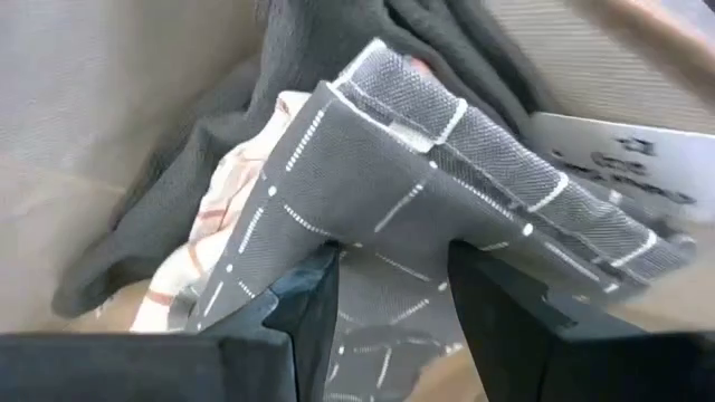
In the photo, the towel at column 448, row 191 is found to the right of the gripper.
